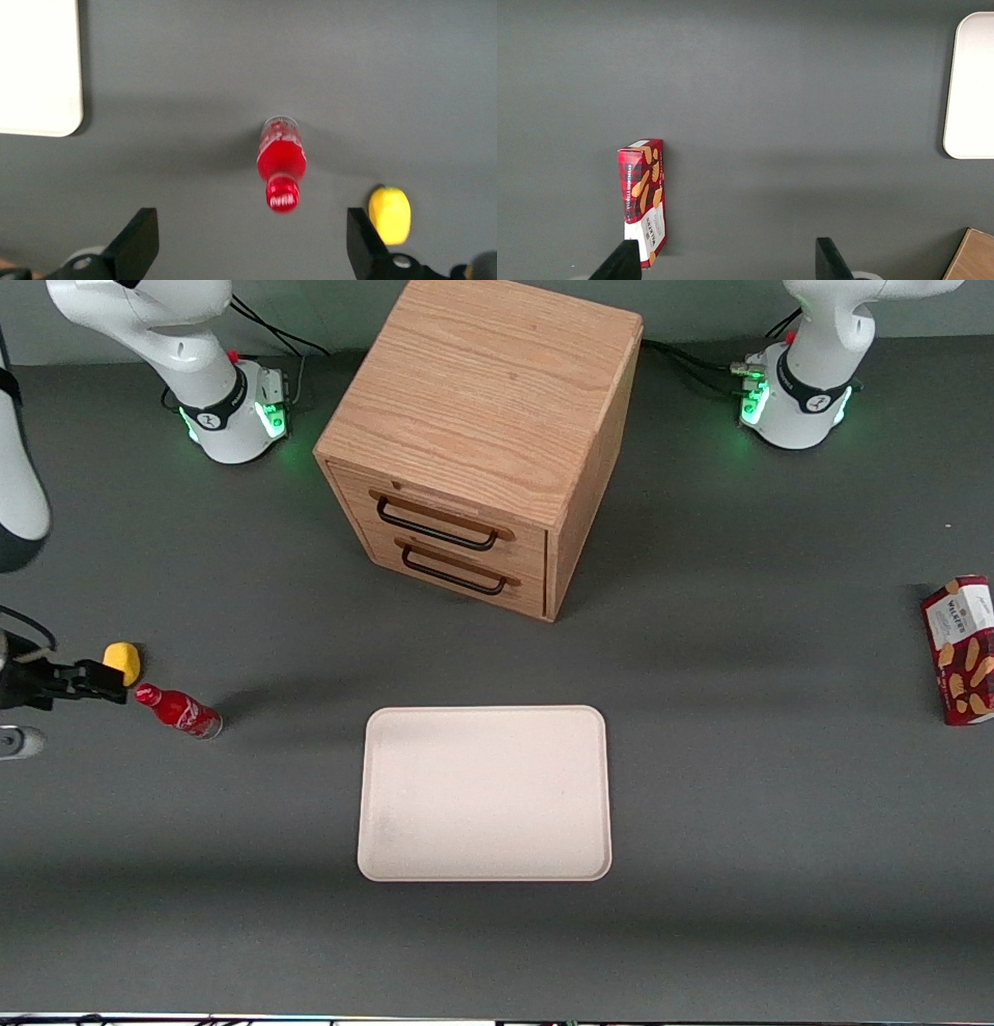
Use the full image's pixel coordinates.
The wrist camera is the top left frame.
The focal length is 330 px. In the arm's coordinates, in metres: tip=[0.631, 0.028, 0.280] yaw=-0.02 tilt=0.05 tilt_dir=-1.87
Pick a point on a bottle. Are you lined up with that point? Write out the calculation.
Bottle: pixel (282, 159)
Going straight down, the gripper lands at: (265, 103)
Gap right in the picture ≈ 0.020 m
Gap up in the picture ≈ -0.028 m
Picture right, in the arm's axes = (cos(yaw), sin(yaw)) = (cos(-0.02), sin(-0.02)) = (1.000, -0.020)
Picture up, in the arm's axes = (-sin(yaw), cos(yaw)) = (0.020, 1.000)
Move = gap right × picture right + gap up × picture up = 0.020 × (1.000, -0.020) + (-0.028) × (0.020, 1.000) = (0.019, -0.028) m
New position = tip + move = (0.631, 0.028) + (0.019, -0.028) = (0.650, 0.000) m
Length of the move = √(0.019² + (-0.028)²) = 0.034 m
Lined up (within 0.02 m)? 0.034 ≥ 0.02, so no
